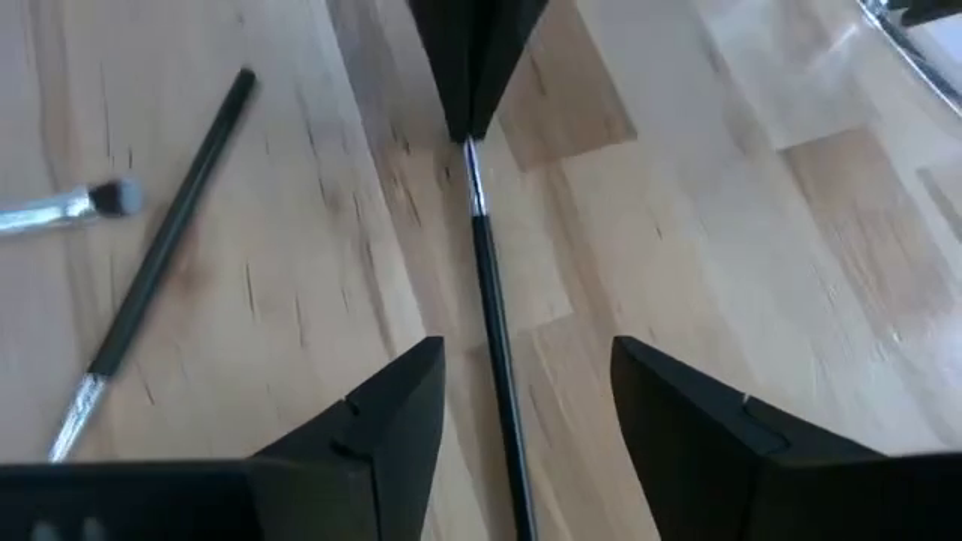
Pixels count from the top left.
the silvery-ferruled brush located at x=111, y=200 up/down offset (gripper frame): 1.0 inches up
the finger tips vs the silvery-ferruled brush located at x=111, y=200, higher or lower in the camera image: lower
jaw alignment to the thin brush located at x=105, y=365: 4.6 inches to the left / 0.6 inches down
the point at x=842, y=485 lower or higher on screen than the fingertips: lower
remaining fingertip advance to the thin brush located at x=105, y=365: 0.8 inches
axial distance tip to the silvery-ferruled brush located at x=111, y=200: 1.8 inches
